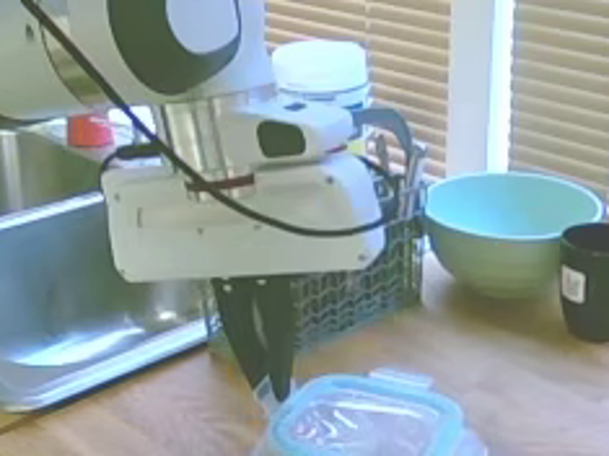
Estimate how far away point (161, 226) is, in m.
0.711
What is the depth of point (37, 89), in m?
0.575
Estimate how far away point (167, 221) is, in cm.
71.1
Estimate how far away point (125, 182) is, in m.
0.708
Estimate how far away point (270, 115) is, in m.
0.646
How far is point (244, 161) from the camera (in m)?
0.649
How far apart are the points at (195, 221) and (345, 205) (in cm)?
11.7
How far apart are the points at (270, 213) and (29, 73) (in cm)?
17.8
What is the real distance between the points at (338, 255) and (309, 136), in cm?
8.3
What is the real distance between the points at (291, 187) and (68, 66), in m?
0.164
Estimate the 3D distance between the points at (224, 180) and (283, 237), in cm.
5.4
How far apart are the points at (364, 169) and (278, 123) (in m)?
0.070
